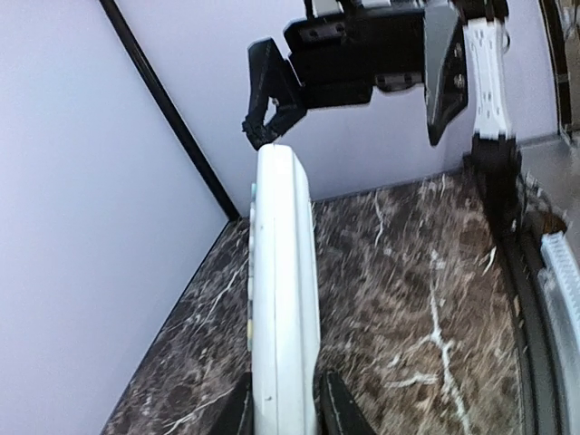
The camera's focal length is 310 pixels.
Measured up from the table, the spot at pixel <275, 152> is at 364mm.
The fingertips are 313mm off the table.
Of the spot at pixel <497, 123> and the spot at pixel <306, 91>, the spot at pixel <306, 91> is higher.
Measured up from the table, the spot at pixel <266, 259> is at 349mm.
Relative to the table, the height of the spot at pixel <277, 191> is 357mm.
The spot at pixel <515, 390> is 0mm above the table.
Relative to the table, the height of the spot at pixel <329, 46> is 386mm.
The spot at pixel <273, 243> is 350mm above the table.
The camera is 400mm above the table.
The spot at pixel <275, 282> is 345mm above the table.
